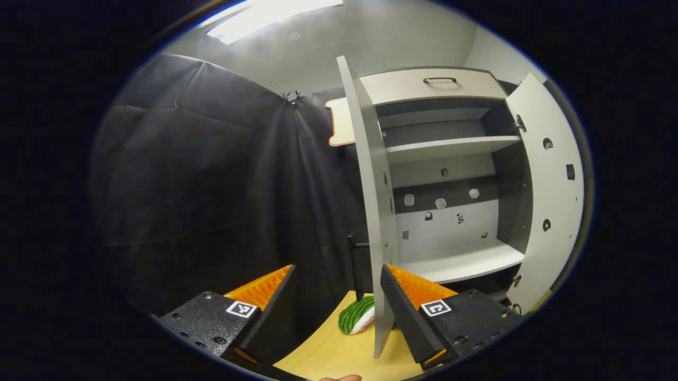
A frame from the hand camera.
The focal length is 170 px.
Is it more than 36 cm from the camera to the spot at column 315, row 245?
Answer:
Yes
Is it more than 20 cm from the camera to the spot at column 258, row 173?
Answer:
Yes
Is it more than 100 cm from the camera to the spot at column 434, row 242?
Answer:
No
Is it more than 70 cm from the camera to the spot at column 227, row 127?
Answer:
No
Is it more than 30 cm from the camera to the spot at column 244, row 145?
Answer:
Yes
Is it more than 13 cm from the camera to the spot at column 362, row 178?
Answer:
Yes
